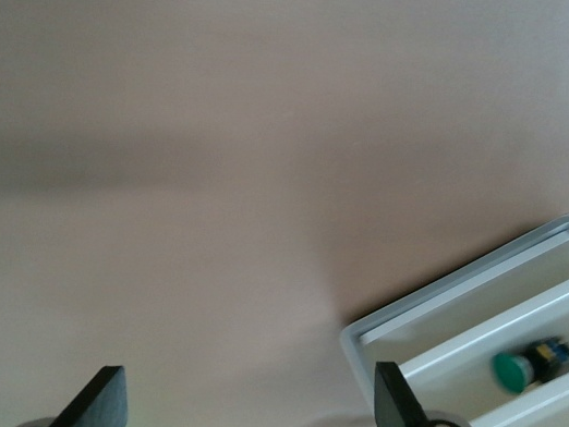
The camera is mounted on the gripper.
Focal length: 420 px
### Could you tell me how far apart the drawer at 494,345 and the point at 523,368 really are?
0.030 metres

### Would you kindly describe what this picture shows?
A robot gripper's two dark fingertips are at the bottom edge, in front of a plain beige surface, with a white, divided drawer-like container at the lower right holding a small dark item with a green end.

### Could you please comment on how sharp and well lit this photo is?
The photo is rather dim and somewhat blurry, with soft shadows.

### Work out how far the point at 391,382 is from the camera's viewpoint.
0.132 metres

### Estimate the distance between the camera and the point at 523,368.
0.394 metres

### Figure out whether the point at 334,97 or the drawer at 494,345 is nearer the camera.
the point at 334,97

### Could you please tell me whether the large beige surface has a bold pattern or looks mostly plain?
It looks mostly plain, with only soft shadows across it.

